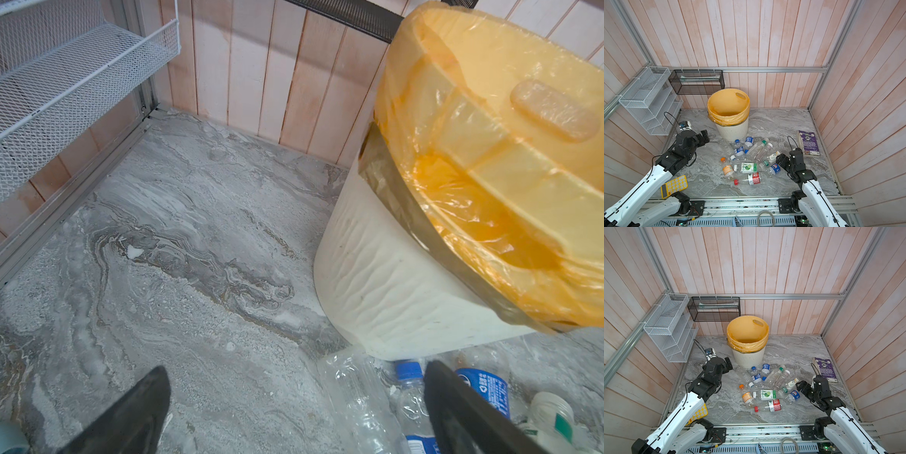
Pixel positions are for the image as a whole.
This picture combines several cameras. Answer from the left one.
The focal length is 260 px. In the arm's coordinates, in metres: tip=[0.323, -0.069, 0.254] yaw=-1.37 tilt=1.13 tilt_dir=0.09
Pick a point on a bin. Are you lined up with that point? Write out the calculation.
Bin: at (382, 280)
Where the gripper would land, going straight down: (243, 421)
Gap right in the picture ≈ 0.105 m
Gap up in the picture ≈ 0.093 m
Picture right, in the arm's axes = (cos(yaw), sin(yaw)) = (cos(-1.37), sin(-1.37)) = (0.199, -0.980)
Picture up, in the arm's axes = (-sin(yaw), cos(yaw)) = (0.980, 0.199)
Move = gap right · picture right + gap up · picture up = 0.105 · (0.199, -0.980) + 0.093 · (0.980, 0.199) = (0.112, -0.084) m
Target = tip + move = (0.323, -0.069) + (0.112, -0.084) = (0.435, -0.153) m
Length of the move = √(0.112² + (-0.084)²) = 0.140 m
Lined up (within 0.02 m)? 0.140 ≥ 0.02, so no
